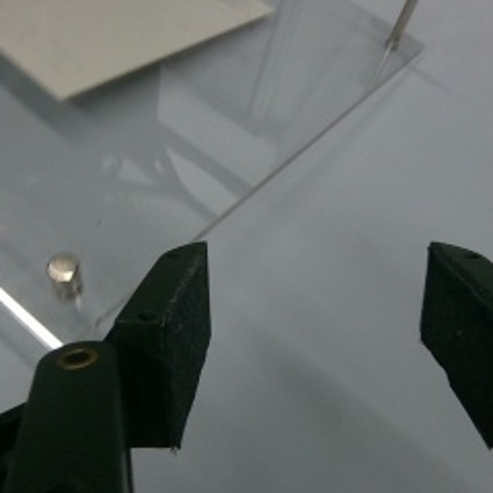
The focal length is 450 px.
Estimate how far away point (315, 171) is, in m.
0.192
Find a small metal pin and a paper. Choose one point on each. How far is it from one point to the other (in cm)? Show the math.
Small metal pin: at (62, 270), depth ≈ 14.3 cm
Paper: at (77, 42), depth ≈ 20.5 cm
Difference in the image plane ≈ 10.5 cm
Depth difference = 20.5 - 14.3 = 6.2 cm
Straight-line distance = √(difference in the image plane² + depth difference²) = √(10.5² + 6.2²) = 12.2 cm
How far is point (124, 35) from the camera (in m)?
0.213
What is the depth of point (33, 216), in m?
0.157
